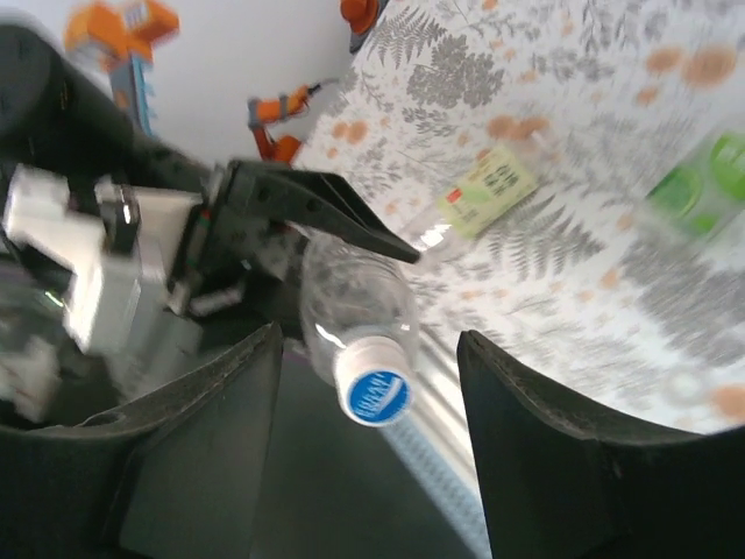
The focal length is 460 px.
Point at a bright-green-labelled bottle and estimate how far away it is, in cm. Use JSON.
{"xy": [696, 181], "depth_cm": 36.7}
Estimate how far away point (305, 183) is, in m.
0.254
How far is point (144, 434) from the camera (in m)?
0.062
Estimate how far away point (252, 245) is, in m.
0.256
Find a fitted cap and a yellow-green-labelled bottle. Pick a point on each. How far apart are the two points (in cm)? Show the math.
Fitted cap: at (374, 394), depth ≈ 17.5 cm
Yellow-green-labelled bottle: at (483, 186), depth ≈ 49.0 cm
Difference in the image plane ≈ 18.4 cm
Depth difference = 49.0 − 17.5 = 31.5 cm
Straight-line distance = √(difference in the image plane² + depth difference²) = √(18.4² + 31.5²) = 36.5 cm
